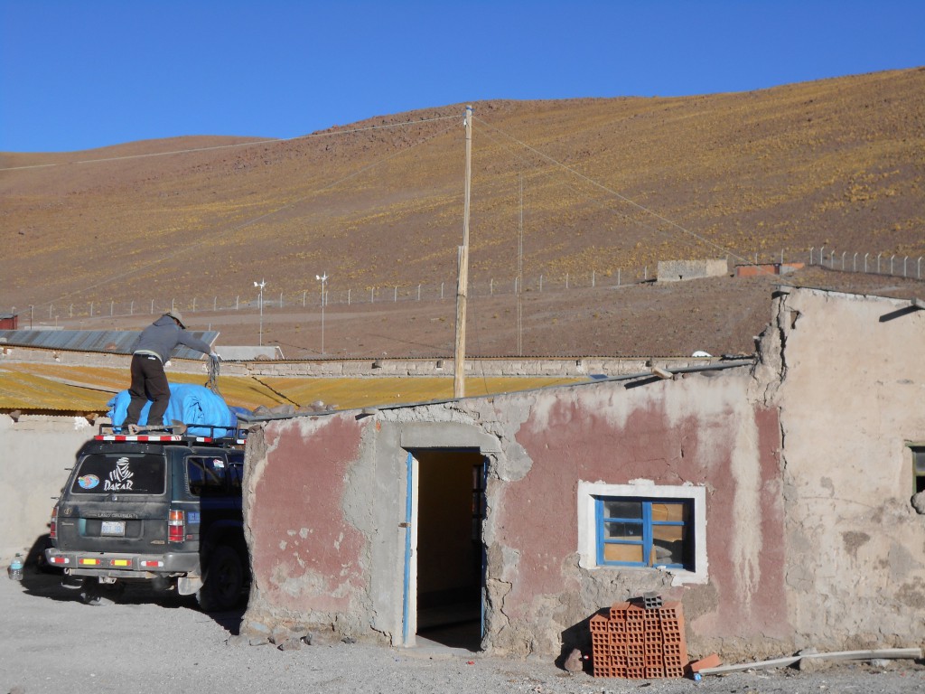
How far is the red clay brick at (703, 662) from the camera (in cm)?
1032.0
